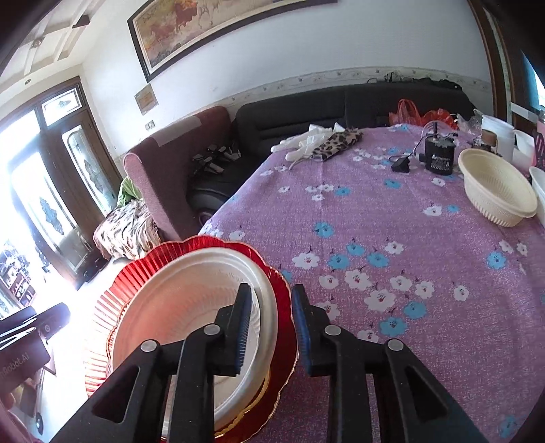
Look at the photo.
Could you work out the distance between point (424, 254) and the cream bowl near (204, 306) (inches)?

8.7 in

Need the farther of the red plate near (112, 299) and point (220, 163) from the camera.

point (220, 163)

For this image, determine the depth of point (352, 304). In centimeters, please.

16.2 cm

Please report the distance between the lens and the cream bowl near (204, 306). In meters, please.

0.175 m

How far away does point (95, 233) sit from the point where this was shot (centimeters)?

179.2 cm

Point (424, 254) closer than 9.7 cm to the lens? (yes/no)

no

